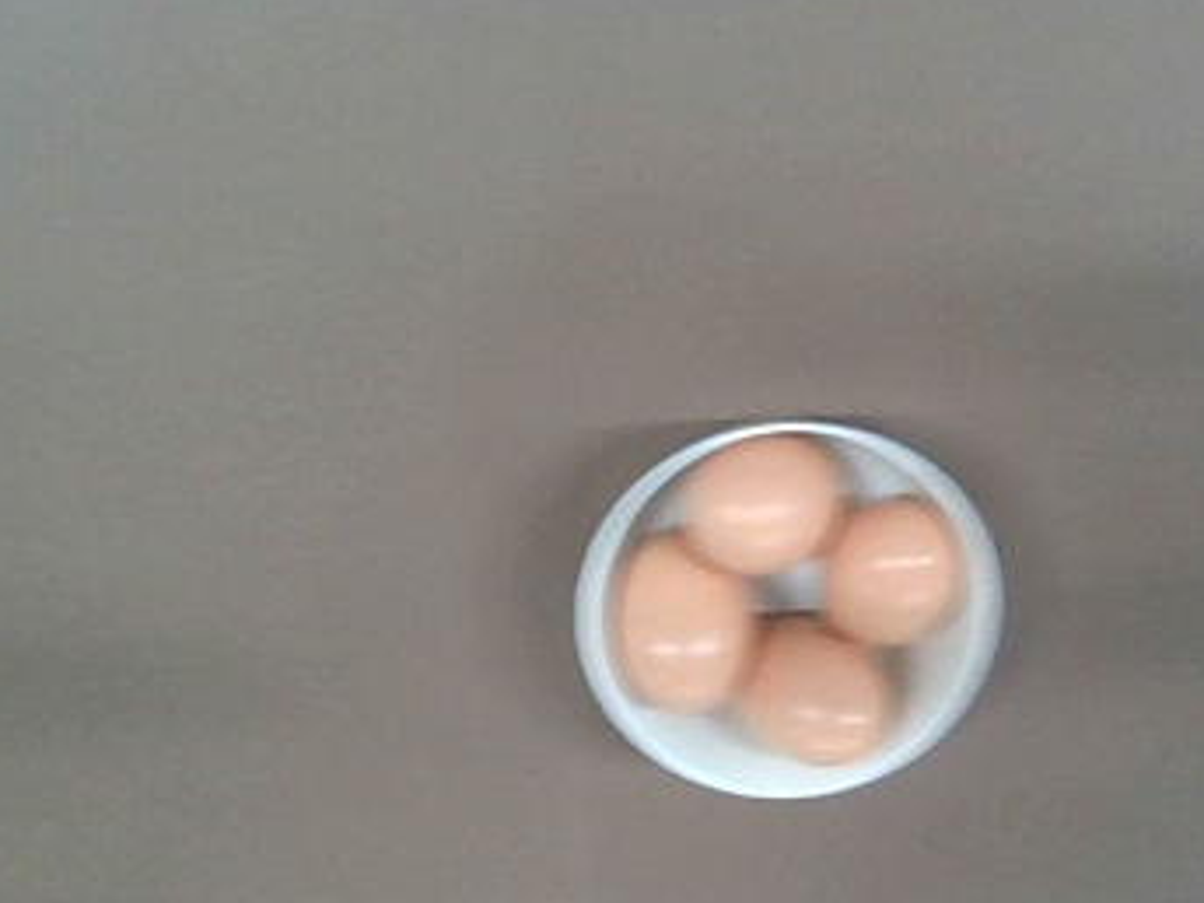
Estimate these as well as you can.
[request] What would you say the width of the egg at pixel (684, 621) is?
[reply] 4.2 cm.
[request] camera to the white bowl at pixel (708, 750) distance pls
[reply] 41.1 cm.
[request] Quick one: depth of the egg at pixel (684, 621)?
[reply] 38.5 cm.
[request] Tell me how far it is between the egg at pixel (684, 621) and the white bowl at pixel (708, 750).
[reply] 4.7 cm.
